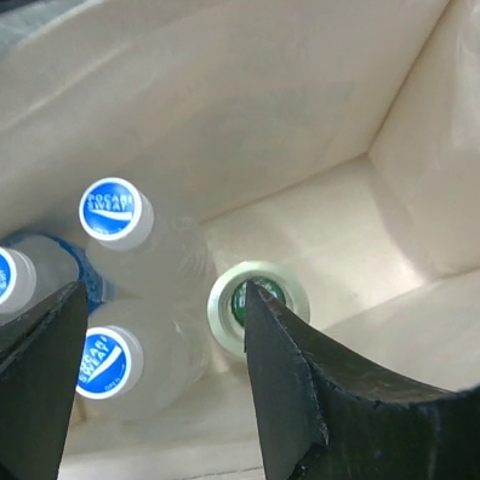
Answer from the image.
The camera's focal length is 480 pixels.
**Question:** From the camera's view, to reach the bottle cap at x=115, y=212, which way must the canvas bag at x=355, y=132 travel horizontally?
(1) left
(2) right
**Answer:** 1

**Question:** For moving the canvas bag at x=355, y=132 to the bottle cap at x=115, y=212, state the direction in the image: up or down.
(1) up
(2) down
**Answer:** 2

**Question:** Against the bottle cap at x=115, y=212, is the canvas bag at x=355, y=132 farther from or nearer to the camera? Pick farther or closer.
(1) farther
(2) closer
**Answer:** 1

